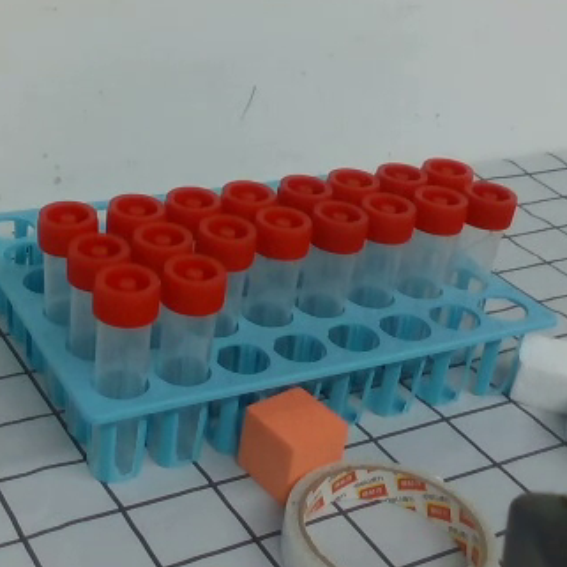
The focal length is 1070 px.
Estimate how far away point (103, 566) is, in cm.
45.6
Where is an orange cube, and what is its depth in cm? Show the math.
Location: (290, 435)
Endpoints: (251, 476), (322, 404)
Size in the image = √((322 − 251)² + (476 − 404)²) = 101 px
True size ≈ 4.8 cm
Depth = focal length × true size / size in the image = 1070 × 4.8 / 101 = 50.9 cm
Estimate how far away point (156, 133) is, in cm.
73.2
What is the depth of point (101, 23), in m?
0.672
